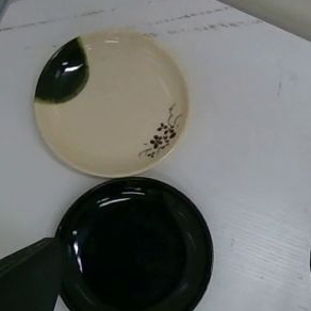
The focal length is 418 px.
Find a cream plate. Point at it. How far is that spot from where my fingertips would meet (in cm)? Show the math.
Where the fingertips would meet: at (183, 246), depth ≈ 14.9 cm
Cream plate: at (113, 101), depth ≈ 42.1 cm
Forward = object depth - fingertip depth = 42.1 - 14.9 = 27.2 cm
Right of the fingertips ≈ -8.2 cm
Down from the fingertips ≈ -11.7 cm
Total distance = √(forward² + right² + down²) = √(27.2² + (-8.2)² + (-11.7)²) = 30.7 cm
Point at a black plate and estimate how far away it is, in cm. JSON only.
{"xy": [134, 255], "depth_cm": 39.9}
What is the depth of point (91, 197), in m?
0.395
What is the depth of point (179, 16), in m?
0.445
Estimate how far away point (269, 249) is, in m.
0.422
